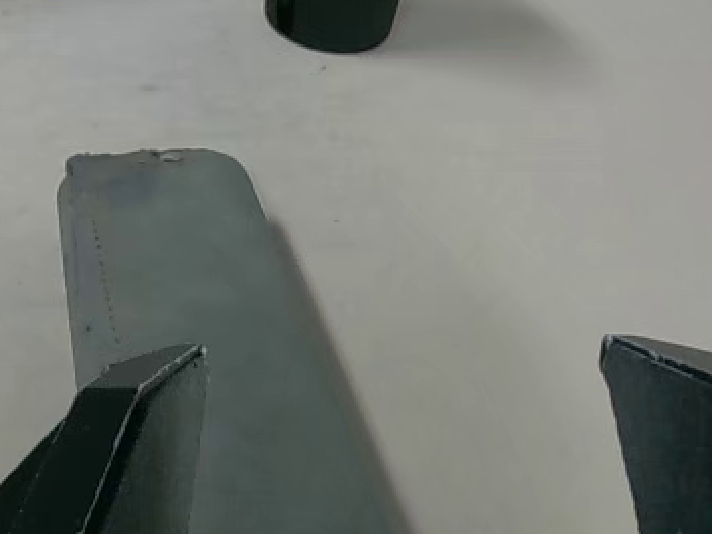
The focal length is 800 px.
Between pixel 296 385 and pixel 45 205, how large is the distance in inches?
4.56

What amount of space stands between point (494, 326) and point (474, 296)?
1.2cm

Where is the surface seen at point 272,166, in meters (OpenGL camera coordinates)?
(-0.029, 0.034, -0.273)

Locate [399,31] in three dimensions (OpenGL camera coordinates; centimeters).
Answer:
(1.9, 10.6, -36.1)

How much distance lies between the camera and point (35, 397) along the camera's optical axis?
0.632 feet

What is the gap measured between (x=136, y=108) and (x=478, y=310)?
14.3 cm

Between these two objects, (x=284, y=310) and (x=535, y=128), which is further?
(x=535, y=128)

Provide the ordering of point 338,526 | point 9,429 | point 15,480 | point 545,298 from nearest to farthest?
1. point 15,480
2. point 338,526
3. point 9,429
4. point 545,298

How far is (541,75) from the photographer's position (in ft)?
1.162

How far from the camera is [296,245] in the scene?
0.246 meters

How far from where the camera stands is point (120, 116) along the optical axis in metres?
0.280

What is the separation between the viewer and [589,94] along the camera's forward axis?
13.81 inches

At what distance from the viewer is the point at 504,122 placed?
0.322 m

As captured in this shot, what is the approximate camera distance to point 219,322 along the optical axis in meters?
0.184

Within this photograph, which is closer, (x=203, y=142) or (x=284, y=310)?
(x=284, y=310)

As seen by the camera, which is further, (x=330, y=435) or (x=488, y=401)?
(x=488, y=401)

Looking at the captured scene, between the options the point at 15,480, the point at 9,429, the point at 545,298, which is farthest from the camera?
the point at 545,298

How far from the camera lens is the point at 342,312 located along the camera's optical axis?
9.02 inches

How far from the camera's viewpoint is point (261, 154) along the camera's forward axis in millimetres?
277

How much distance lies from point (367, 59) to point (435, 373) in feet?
0.552

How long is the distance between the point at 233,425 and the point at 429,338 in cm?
7.9

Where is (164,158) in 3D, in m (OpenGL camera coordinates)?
(-0.054, 0.030, -0.221)

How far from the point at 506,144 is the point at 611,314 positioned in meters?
0.089
